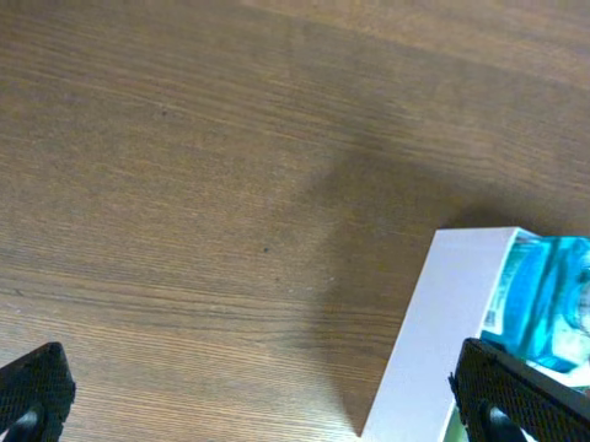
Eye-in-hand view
Operator: How far must I push the gripper forward so the fingertips line up with the small Listerine bottle at column 564, row 307?
1) 62 mm 2) 98 mm 3) 156 mm 4) 39 mm
Robot: 2) 98 mm
Operator: Is it a move to the right to line the TCP up with the small Listerine bottle at column 564, row 307?
1) Yes 2) No
Robot: 1) Yes
